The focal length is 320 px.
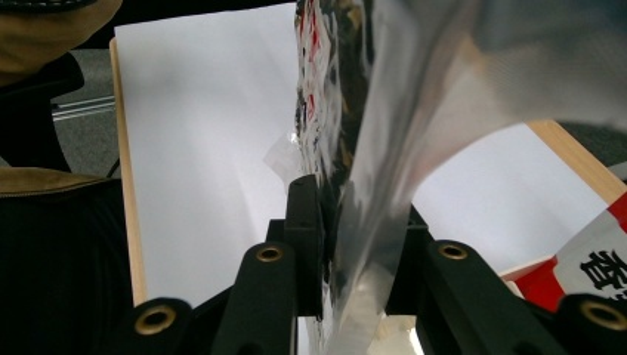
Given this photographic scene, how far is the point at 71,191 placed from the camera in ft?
1.371

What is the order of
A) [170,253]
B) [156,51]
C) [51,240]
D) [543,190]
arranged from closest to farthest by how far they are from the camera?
[170,253] < [51,240] < [543,190] < [156,51]

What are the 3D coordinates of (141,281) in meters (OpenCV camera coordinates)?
(-0.159, 0.096, 0.295)

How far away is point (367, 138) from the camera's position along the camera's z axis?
0.064 metres

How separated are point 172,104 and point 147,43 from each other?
142mm

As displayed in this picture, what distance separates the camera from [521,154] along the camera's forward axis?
411mm

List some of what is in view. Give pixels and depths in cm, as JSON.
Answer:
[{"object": "pouch", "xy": [590, 278], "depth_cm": 23.2}]

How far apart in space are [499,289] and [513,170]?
39.7cm

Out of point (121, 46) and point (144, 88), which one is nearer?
point (144, 88)

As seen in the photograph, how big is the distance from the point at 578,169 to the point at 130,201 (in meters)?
0.549

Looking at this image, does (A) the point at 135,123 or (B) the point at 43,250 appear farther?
(A) the point at 135,123

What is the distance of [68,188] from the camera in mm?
410

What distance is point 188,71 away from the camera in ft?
1.498

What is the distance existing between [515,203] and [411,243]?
35.6 centimetres

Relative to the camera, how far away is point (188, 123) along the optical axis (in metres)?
0.404

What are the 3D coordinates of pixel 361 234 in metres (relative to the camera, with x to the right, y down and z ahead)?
(0.011, 0.012, 0.071)

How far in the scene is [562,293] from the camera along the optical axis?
9.81 inches

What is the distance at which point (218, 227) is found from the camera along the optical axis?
32.8 cm
